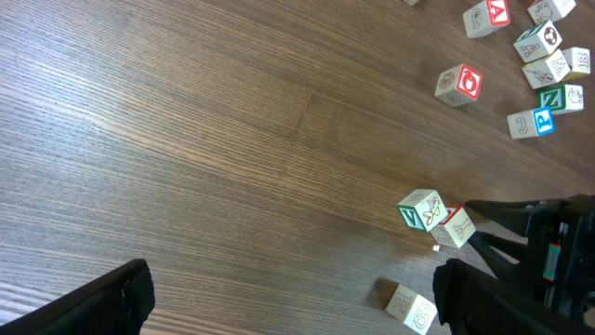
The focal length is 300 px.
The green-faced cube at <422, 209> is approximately 40 millimetres in width.
